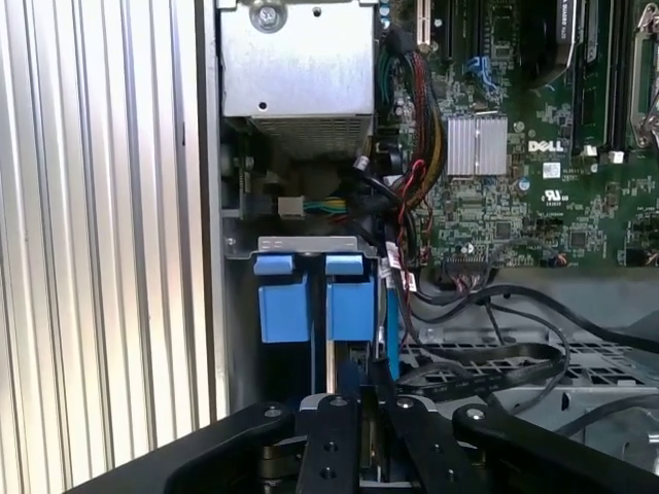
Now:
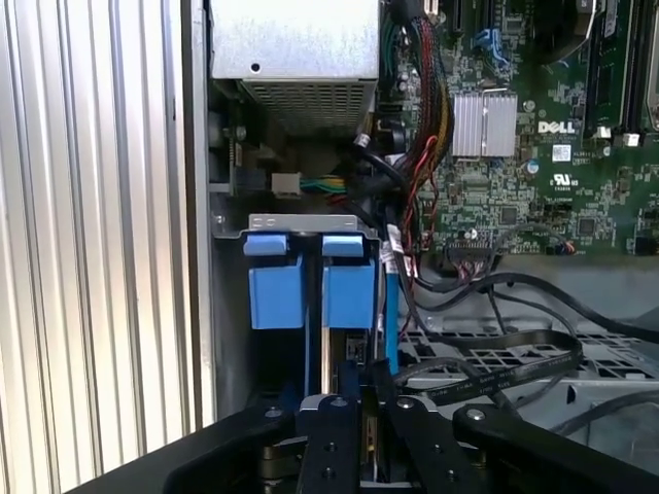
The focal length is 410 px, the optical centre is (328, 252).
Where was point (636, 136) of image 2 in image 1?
[621, 153]
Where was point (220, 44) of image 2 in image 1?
[231, 86]
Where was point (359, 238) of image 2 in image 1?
[359, 257]
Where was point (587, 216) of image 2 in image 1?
[578, 230]
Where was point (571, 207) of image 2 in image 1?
[563, 221]
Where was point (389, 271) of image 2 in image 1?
[389, 285]
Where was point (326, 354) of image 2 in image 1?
[331, 366]
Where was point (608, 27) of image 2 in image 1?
[589, 53]
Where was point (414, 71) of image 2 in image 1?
[409, 97]
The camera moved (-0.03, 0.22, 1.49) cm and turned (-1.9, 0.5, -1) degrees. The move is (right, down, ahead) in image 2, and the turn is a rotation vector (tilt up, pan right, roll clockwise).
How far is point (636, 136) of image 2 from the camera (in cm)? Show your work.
Match in image 1: (621, 153)
Lens distortion: small
Corrected for the turn = (621, 153) rotated by (1.9, -0.5, 1) degrees = (620, 144)
Disparity in x = 620 - 636 = -16 px
Pixels from centre = 620 - 328 = 292 px
Depth = (focal length * move right - pixels from centre * move ahead) / disparity = (410 * (-0.03) - 292 * 1.49) / (-16) = (-12.3 - 435.08) / (-16) = -447.38 / (-16) = 28.0 cm
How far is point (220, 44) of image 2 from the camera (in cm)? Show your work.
Match in image 1: (231, 86)
Lens distortion: small
Corrected for the turn = (231, 86) rotated by (1.9, -0.5, 1) degrees = (229, 68)
Disparity in y = 68 - 44 = 24 px
Pixels from centre = 68 - 252 = -184 px
Depth = (focal length * move down - pixels from centre * move ahead) / disparity = (410 * 0.22 - (-184) * 1.49) / 24 = (90.2 - (-274.16)) / 24 = 364.36 / 24 = 15.2 cm
